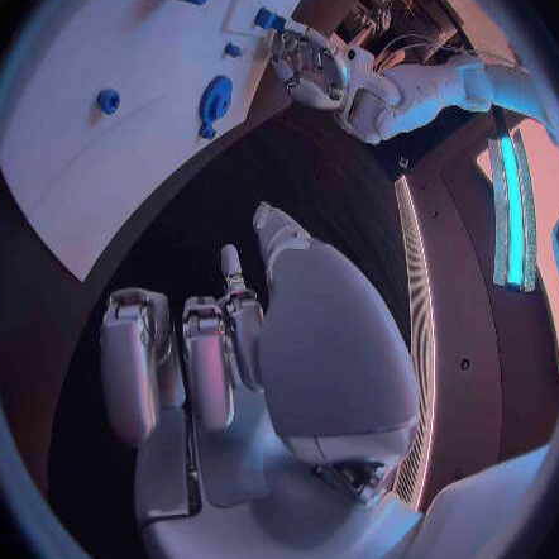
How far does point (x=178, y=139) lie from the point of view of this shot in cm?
about 17.8 centimetres

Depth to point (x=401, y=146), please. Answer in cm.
about 193.9 centimetres

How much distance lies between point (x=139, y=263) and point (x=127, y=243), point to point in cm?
about 3.4 centimetres

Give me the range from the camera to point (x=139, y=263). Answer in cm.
about 22.0 centimetres

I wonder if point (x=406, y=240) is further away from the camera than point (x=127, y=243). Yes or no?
yes

